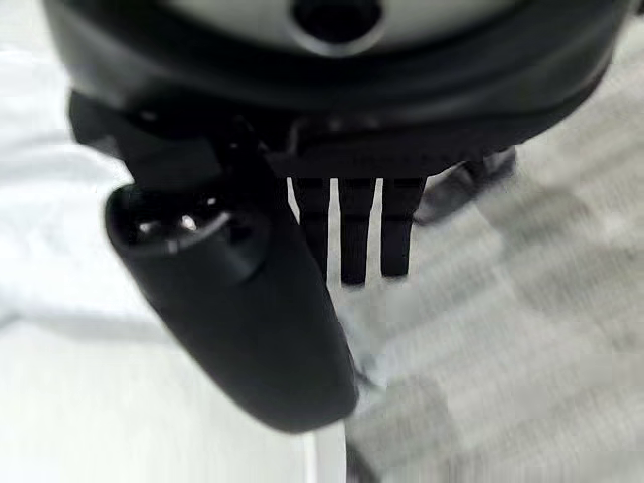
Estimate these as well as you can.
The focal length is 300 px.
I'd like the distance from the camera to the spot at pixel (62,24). I'd say 74 millimetres.
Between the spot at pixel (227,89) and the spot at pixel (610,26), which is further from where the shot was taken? The farther one is the spot at pixel (610,26).
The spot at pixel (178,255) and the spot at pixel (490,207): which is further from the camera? It's the spot at pixel (490,207).
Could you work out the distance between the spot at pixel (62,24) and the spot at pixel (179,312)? It's about 77 millimetres.
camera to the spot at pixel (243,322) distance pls It's 76 millimetres away.
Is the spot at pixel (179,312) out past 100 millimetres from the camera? no
